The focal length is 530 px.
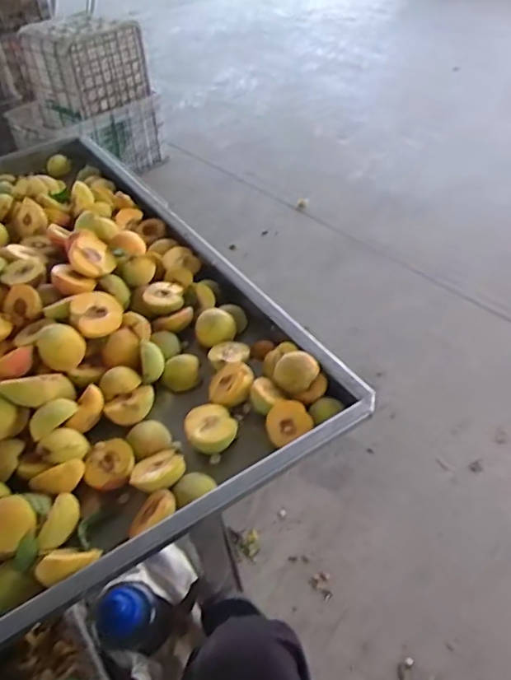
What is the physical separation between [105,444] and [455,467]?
0.750m

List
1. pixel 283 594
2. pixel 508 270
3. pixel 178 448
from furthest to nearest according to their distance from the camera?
pixel 508 270, pixel 283 594, pixel 178 448

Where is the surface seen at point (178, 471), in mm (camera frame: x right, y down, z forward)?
(-90, 154, 625)

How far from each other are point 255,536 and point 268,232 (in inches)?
43.46

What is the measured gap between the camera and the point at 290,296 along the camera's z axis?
1523 millimetres

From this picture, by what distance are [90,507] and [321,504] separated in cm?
55.7

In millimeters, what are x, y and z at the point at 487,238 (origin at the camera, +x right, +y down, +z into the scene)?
(748, -328, 1724)

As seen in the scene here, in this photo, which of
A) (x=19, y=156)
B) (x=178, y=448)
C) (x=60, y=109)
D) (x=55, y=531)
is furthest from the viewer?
(x=60, y=109)

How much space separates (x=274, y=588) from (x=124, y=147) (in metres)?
1.814

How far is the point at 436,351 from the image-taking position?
134.6cm

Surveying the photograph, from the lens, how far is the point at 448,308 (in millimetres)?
1434

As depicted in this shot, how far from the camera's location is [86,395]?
69.8cm

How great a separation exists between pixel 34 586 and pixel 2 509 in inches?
3.51

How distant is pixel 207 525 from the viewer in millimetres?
658

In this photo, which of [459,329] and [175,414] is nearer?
[175,414]

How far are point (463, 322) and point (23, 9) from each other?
2266 mm

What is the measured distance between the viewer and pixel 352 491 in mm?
1083

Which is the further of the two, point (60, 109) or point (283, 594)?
point (60, 109)

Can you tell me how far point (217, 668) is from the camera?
449 mm

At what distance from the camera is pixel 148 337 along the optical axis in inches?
30.92

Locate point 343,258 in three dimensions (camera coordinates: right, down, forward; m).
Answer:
(0.274, -0.256, 1.671)

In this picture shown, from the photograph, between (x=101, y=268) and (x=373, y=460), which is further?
(x=373, y=460)

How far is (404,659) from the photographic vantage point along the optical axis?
85.4 cm
